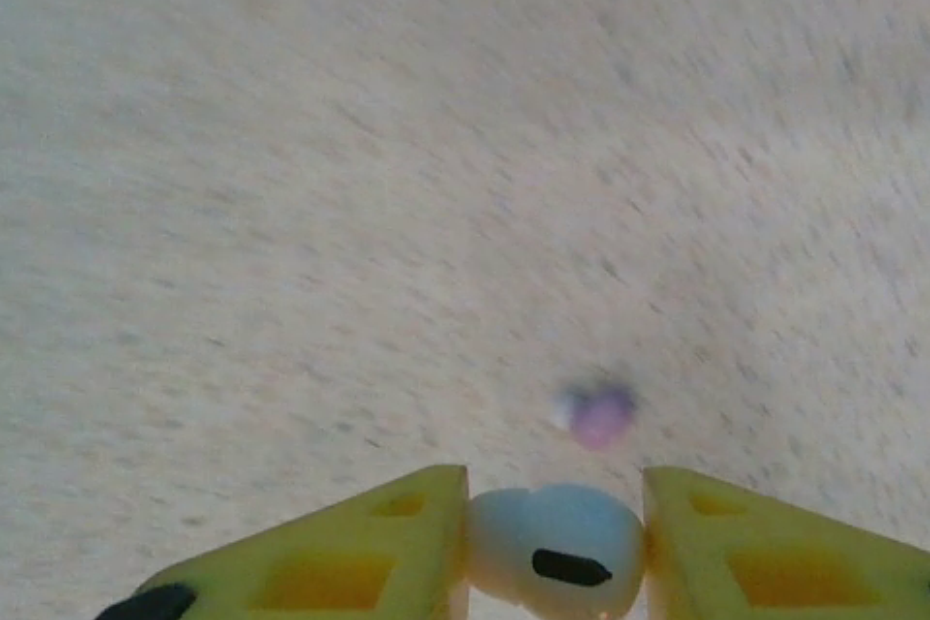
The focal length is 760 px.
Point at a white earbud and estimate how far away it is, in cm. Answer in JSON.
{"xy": [557, 551], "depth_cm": 8.3}
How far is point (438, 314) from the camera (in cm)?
26.8
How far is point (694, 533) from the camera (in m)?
0.071
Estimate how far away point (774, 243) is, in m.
0.248
